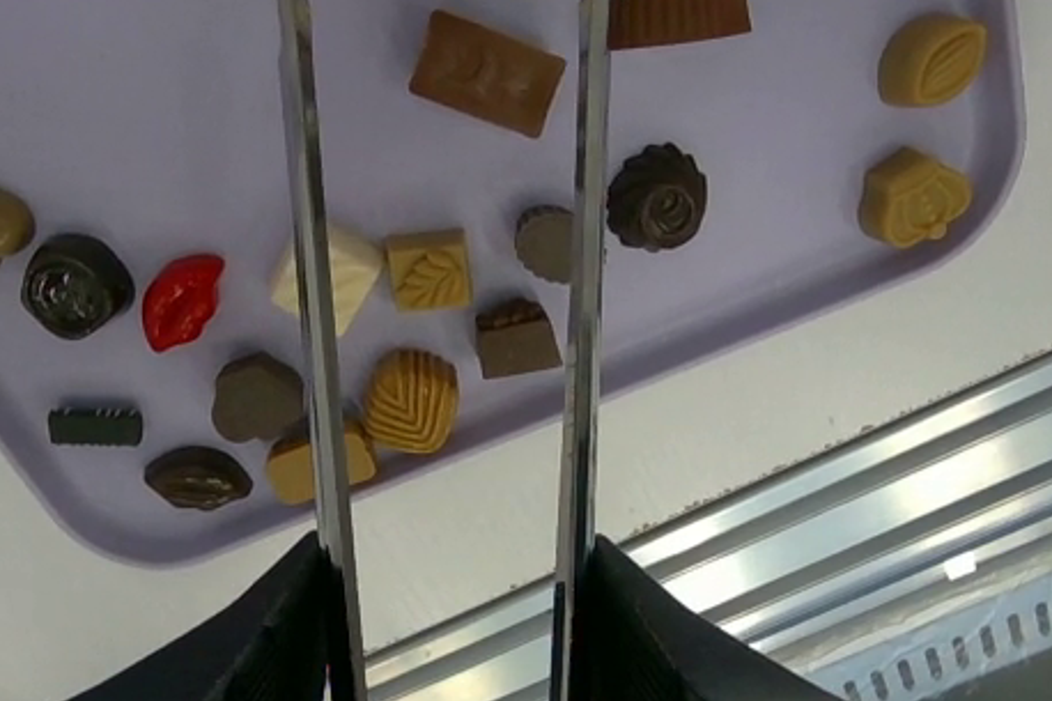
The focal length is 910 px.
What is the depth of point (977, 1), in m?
0.238
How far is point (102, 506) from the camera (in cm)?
29.2
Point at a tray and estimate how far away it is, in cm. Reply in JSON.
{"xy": [63, 47], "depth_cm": 22.9}
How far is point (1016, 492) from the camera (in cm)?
32.1
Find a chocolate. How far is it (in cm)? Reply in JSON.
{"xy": [660, 189], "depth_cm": 24.2}
